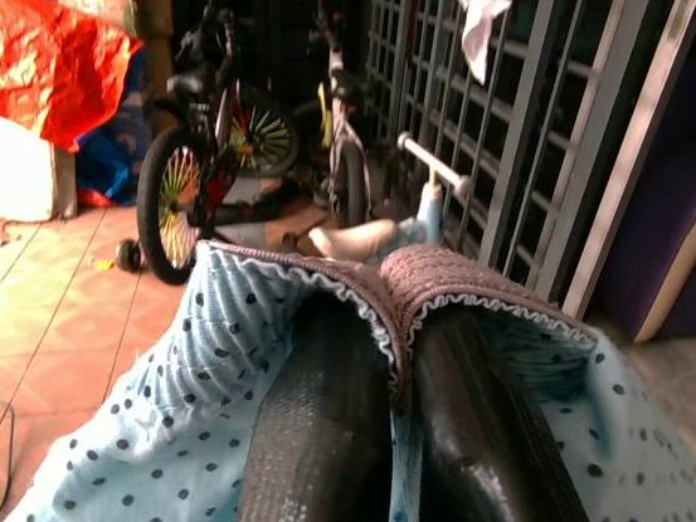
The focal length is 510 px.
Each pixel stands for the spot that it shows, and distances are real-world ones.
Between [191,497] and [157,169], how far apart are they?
48.53 inches

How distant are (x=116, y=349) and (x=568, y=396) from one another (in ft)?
4.187

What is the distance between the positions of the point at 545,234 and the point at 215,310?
1090mm

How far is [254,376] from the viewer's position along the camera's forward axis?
8.1 cm

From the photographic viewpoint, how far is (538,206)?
1.083 m

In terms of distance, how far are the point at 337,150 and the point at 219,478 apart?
150.2 cm

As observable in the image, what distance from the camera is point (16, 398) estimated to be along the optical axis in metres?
1.082

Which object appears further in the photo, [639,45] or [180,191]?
[180,191]

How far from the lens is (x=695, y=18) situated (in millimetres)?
846

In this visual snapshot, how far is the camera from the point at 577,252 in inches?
42.14

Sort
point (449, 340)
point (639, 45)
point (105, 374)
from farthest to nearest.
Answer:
point (105, 374), point (639, 45), point (449, 340)

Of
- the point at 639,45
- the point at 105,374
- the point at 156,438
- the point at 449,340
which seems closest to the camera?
the point at 449,340

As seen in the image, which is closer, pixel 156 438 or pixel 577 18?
pixel 156 438

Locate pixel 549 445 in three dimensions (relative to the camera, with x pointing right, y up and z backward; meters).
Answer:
(0.024, -0.022, -0.062)

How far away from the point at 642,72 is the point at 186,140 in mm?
1046

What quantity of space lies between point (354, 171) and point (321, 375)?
1330mm

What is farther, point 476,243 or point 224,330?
point 476,243

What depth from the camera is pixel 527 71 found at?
3.348ft

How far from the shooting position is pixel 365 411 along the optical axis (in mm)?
61

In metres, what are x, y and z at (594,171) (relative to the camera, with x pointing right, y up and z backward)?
(0.464, 0.168, -0.957)

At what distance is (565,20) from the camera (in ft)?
3.176

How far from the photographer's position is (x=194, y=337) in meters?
0.077

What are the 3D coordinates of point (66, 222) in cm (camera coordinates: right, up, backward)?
(-91.2, 12.6, -165.3)
